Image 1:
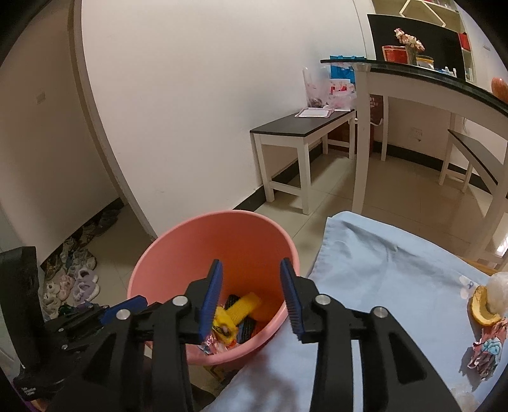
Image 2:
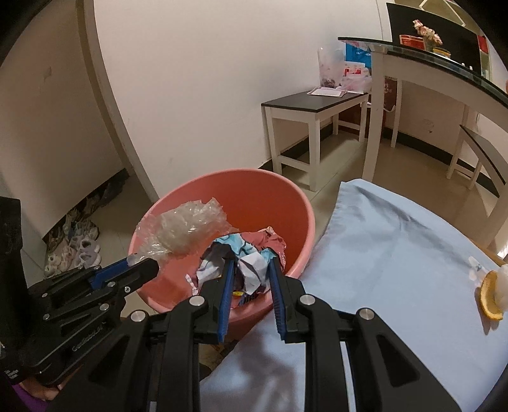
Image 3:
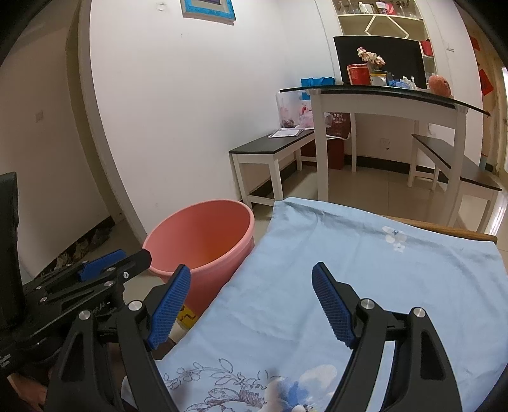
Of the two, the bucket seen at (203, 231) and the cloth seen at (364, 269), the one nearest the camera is the cloth.
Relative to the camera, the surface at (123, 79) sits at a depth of 52.4 cm.
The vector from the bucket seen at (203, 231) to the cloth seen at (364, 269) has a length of 35.6 cm.
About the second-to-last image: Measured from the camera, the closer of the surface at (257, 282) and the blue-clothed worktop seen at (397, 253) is the surface at (257, 282).
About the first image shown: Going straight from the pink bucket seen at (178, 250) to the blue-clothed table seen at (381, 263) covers 29.9 cm.
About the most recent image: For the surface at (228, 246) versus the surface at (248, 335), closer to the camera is the surface at (248, 335).
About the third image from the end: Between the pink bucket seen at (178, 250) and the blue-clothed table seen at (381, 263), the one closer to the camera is the blue-clothed table.
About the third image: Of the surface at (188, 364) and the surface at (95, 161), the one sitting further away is the surface at (95, 161).
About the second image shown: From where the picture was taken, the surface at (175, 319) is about 6.5 cm away.
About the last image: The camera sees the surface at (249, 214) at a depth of 35.5 cm.
